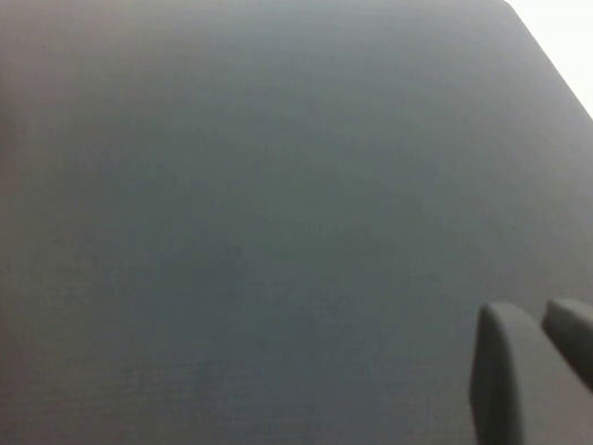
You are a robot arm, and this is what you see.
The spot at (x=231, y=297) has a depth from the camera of 0.303m.
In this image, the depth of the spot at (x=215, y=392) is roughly 0.266m.
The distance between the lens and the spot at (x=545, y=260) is 0.350m.
